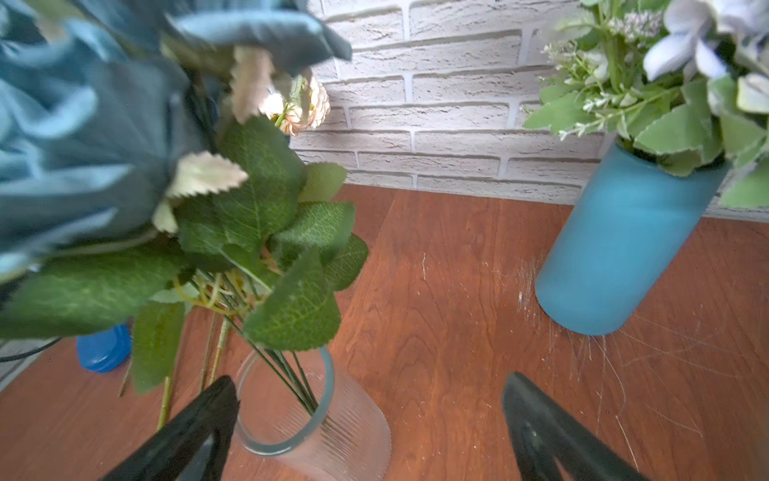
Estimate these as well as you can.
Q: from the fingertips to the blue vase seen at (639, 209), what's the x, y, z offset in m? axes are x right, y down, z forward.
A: [0.224, -0.070, 0.127]
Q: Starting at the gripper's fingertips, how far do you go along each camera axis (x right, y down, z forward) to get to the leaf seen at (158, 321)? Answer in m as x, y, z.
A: [-0.111, -0.007, 0.050]
